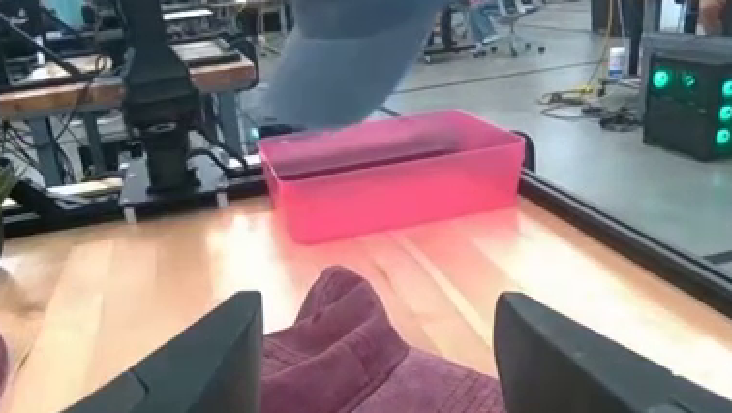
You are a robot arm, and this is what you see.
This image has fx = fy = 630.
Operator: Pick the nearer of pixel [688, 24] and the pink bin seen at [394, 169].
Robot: The pink bin seen at [394, 169]
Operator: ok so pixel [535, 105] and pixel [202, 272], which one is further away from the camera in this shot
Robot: Pixel [535, 105]
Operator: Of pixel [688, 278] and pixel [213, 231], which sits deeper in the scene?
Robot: Pixel [213, 231]
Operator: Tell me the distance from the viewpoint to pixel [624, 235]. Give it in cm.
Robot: About 53.3 cm
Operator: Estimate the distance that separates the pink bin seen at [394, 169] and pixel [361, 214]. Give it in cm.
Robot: About 5.2 cm
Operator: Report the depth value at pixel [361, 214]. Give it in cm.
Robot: About 59.8 cm
